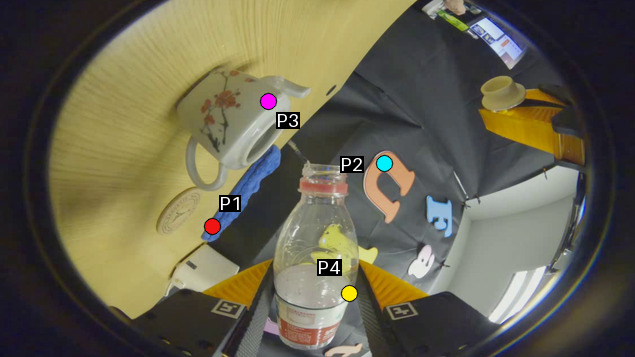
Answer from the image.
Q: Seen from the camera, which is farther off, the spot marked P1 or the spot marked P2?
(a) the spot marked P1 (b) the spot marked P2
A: (b)
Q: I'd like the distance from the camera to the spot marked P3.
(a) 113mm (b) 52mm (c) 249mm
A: (a)
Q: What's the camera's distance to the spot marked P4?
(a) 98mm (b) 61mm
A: (a)
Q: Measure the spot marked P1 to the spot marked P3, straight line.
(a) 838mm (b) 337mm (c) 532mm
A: (c)
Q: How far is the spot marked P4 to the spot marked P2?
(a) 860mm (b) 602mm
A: (a)
